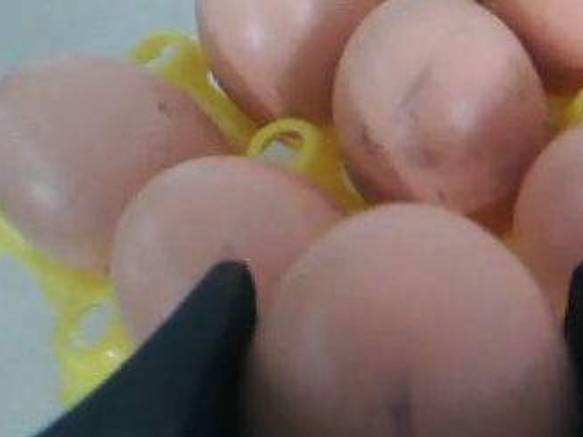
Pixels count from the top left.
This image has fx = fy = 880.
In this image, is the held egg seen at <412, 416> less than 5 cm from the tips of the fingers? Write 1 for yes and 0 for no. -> 1
